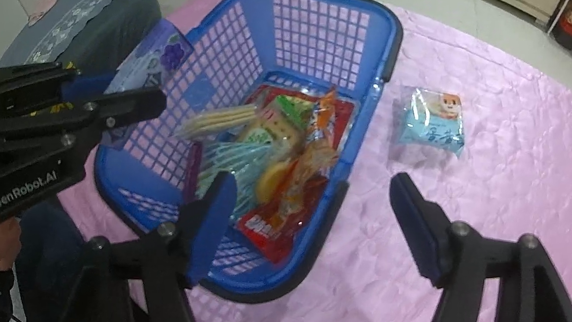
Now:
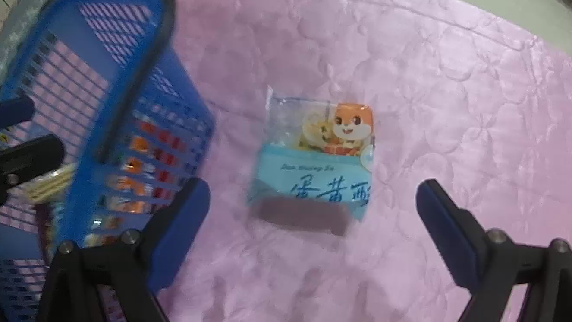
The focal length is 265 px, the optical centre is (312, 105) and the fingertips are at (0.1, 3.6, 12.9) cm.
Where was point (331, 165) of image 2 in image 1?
[444, 124]
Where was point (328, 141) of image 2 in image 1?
[441, 112]
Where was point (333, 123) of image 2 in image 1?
[442, 102]
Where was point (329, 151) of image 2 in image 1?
[442, 116]
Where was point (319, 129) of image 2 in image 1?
[435, 105]
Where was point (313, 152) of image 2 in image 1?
[434, 116]
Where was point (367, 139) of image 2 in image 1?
[459, 112]
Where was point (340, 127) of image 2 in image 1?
[446, 105]
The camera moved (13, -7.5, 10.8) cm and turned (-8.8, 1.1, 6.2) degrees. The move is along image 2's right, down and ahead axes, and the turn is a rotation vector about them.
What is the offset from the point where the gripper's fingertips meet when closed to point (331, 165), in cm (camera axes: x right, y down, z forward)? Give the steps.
In image 1: (444, 124)
Lens distortion: too large to triangulate
Estimated depth ≈ 16.4 cm
Right of the camera = (x - centre x) × depth / focal length = (331 - 312) × 16.4 / 265 = 1.2 cm
Down from the camera = (y - centre y) × depth / focal length = (165 - 105) × 16.4 / 265 = 3.7 cm
From the fingertips = (right, down, depth) - fingertips = (1.2, 3.7, 16.4) - (0.1, 3.6, 12.9) = (1.1, 0.1, 3.5) cm
Would closing now pinch that exact spot? no
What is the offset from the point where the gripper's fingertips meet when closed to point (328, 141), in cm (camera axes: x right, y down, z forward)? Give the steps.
In image 1: (441, 112)
Lens distortion: too large to triangulate
Estimated depth ≈ 17.2 cm
Right of the camera = (x - centre x) × depth / focal length = (328 - 312) × 17.2 / 265 = 1.0 cm
Down from the camera = (y - centre y) × depth / focal length = (141 - 105) × 17.2 / 265 = 2.3 cm
From the fingertips = (right, down, depth) - fingertips = (1.0, 2.3, 17.2) - (0.1, 3.6, 12.9) = (0.9, -1.3, 4.3) cm
Would closing now pinch that exact spot? no
